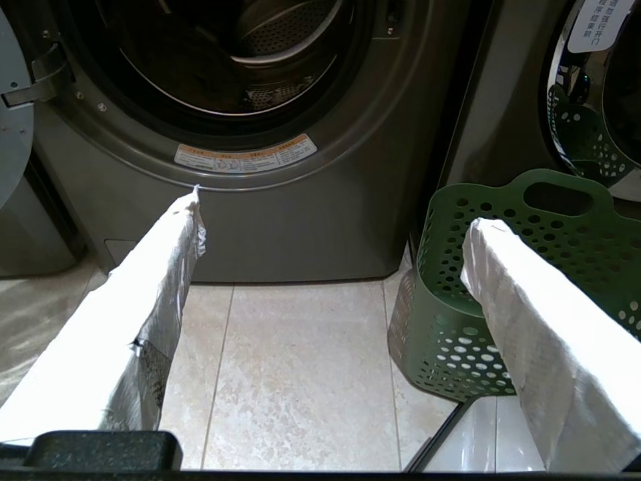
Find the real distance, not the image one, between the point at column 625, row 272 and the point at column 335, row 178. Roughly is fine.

510 mm

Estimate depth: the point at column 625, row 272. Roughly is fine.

755 mm

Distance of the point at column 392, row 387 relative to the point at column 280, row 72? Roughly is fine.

797 mm

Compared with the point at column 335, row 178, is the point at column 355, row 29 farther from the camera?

no

